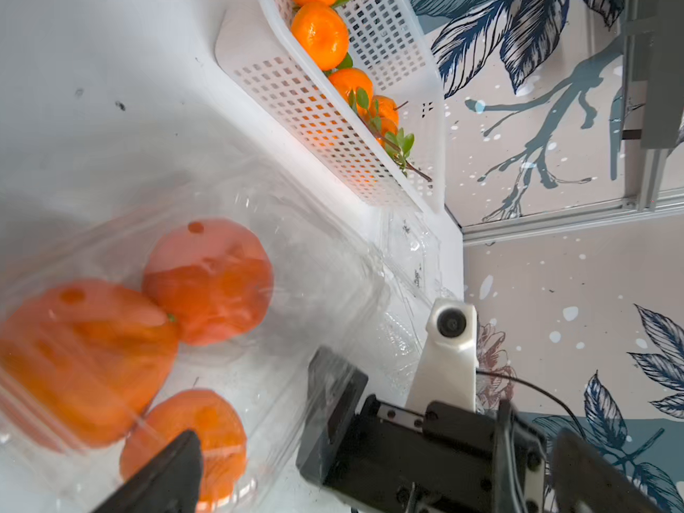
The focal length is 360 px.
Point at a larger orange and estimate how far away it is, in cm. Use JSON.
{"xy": [209, 275], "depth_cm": 20.6}
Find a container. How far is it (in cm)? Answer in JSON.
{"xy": [262, 56], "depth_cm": 28.3}
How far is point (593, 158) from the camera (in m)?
0.724
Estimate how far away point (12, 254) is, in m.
0.188
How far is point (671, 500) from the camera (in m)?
0.606
